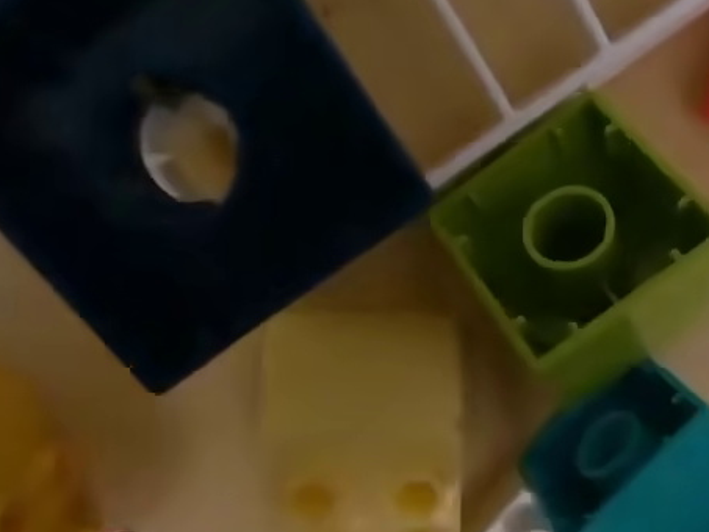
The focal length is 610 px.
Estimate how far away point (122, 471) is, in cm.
11.6
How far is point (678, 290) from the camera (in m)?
0.086
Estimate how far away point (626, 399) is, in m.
0.103
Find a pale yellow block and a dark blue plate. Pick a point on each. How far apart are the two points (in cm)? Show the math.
Pale yellow block: pixel (363, 454), depth ≈ 9.8 cm
Dark blue plate: pixel (244, 296), depth ≈ 5.6 cm
Gap in the image plane ≈ 2.2 cm
Depth gap = 9.8 − 5.6 = 4.2 cm
Total distance = √(gap in the image plane² + depth gap²) = √(2.2² + 4.2²) = 4.7 cm
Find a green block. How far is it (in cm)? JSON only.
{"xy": [579, 233], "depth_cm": 9.4}
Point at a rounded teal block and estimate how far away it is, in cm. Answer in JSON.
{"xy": [658, 507], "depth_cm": 9.4}
